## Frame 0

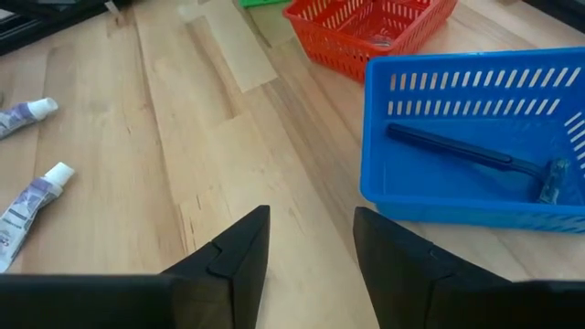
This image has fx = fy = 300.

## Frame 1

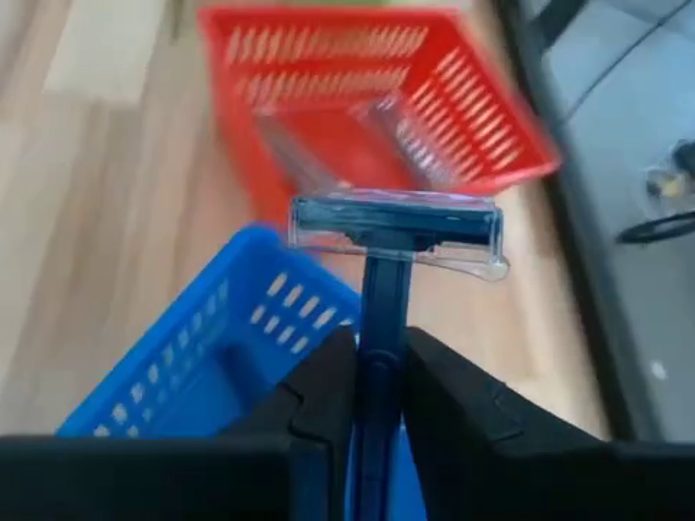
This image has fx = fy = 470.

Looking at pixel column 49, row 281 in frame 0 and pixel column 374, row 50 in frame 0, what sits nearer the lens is pixel column 49, row 281 in frame 0.
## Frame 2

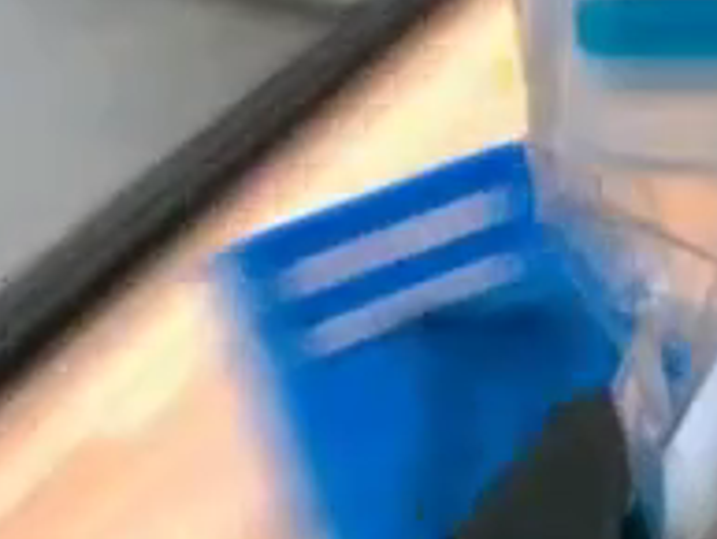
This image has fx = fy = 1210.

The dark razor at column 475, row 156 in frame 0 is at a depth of 20.5 centimeters.
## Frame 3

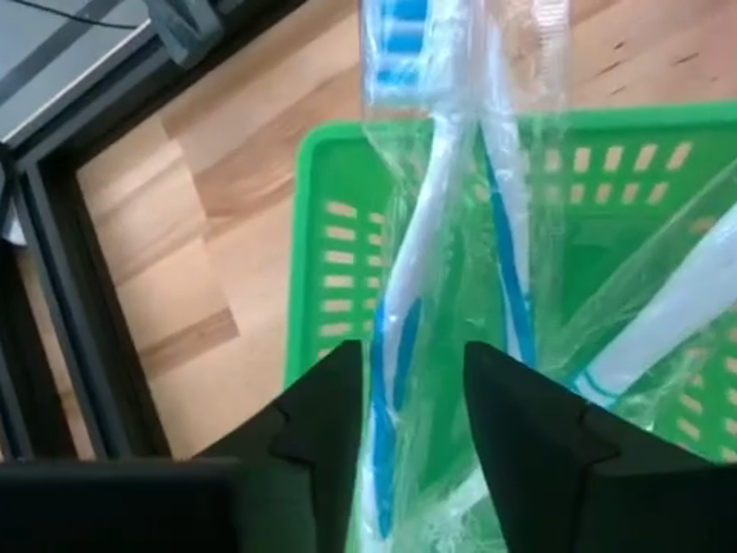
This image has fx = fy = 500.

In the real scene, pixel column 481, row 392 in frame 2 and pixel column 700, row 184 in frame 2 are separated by 31.8 centimeters, point to point.
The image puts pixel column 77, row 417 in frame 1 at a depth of 11.4 centimeters.
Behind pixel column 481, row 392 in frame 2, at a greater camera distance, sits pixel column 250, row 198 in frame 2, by 10.5 centimeters.
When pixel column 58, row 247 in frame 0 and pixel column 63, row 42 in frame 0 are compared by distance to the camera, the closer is pixel column 58, row 247 in frame 0.
